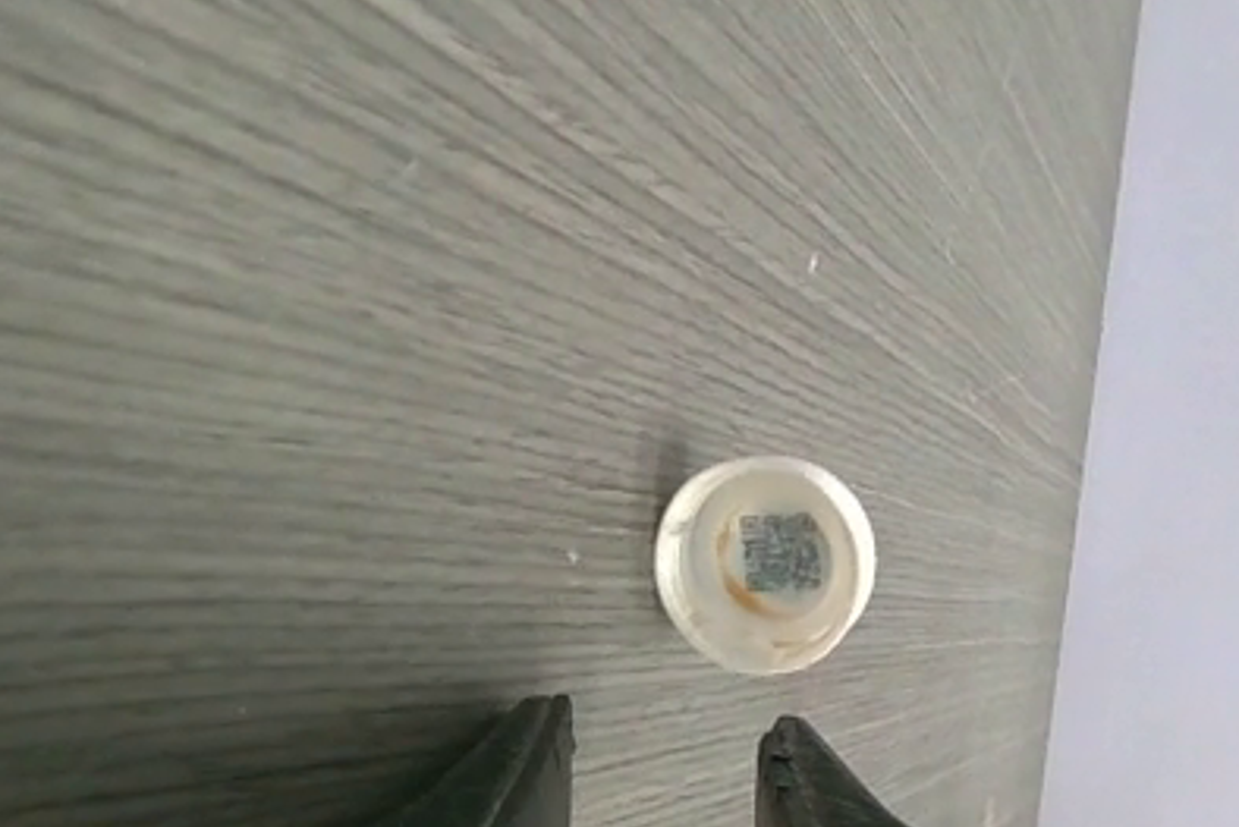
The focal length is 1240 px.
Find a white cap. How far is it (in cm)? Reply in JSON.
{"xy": [768, 545], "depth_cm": 14.5}
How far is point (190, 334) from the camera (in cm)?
9.8
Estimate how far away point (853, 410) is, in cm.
25.1
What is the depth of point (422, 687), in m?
0.13
